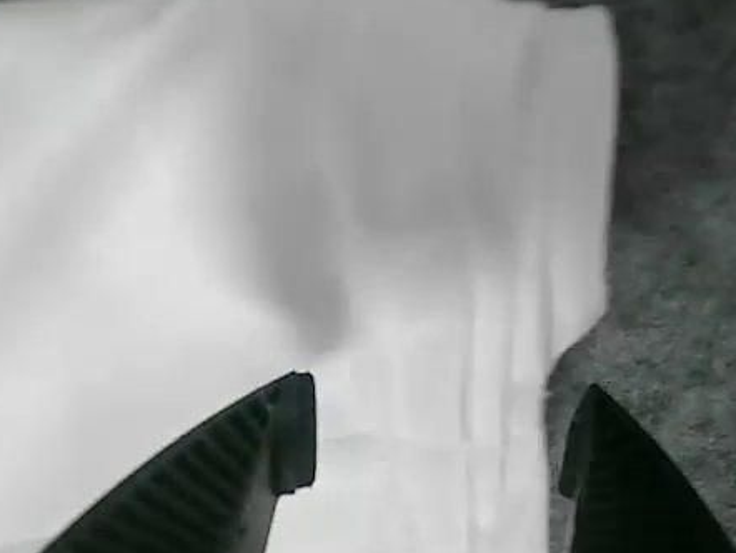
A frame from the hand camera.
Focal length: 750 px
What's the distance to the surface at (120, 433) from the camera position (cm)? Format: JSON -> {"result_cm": 15.2}
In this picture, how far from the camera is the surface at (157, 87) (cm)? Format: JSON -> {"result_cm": 12.0}
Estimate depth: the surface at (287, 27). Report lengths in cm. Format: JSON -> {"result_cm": 11.7}
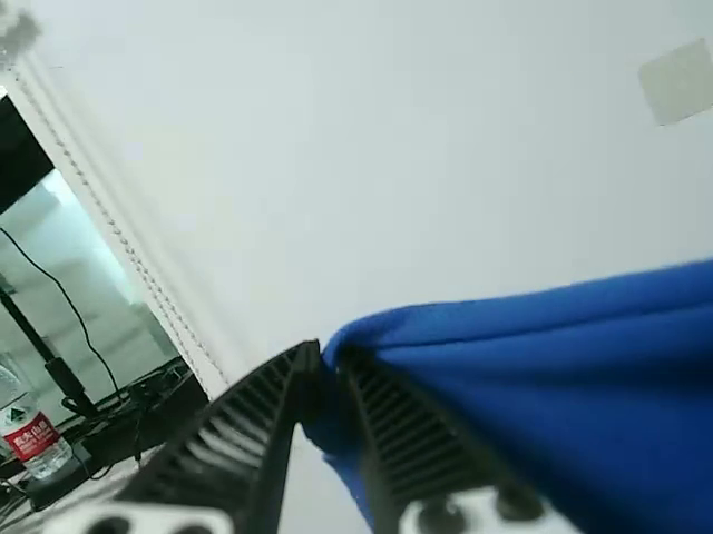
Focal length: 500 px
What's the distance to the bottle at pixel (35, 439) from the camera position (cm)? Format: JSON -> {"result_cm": 72.2}
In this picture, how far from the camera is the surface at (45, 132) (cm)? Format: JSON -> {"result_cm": 59.9}
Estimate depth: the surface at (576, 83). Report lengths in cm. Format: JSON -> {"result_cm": 49.1}
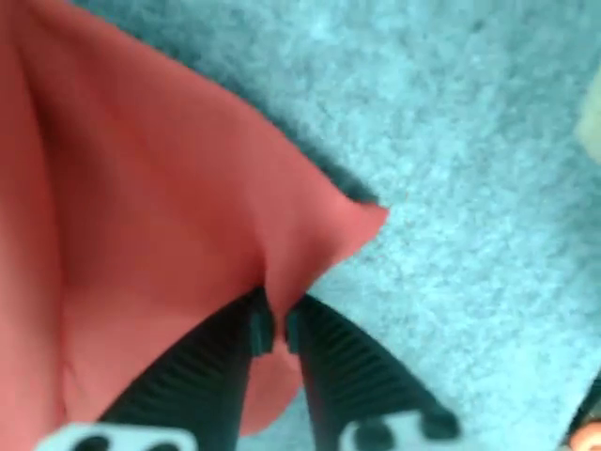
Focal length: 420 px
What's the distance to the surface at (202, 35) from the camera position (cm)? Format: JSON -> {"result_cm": 8.5}
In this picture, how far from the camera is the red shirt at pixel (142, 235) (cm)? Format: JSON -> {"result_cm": 10.7}
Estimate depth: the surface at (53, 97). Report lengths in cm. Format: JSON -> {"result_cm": 8.5}
